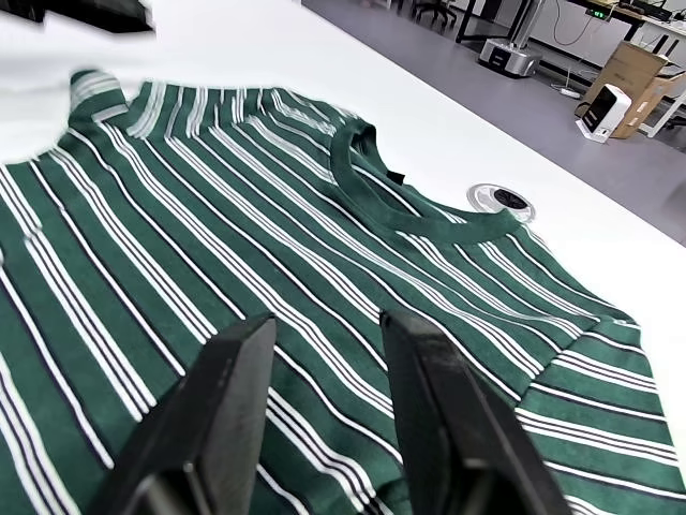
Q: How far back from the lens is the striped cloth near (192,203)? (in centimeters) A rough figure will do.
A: About 21 cm
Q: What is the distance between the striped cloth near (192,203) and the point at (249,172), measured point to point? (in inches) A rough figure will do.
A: About 2 in
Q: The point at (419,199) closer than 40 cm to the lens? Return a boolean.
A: True
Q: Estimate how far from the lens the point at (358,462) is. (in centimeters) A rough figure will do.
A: About 13 cm
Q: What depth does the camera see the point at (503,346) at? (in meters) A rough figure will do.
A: About 0.18 m
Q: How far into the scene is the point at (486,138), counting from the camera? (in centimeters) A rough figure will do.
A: About 36 cm
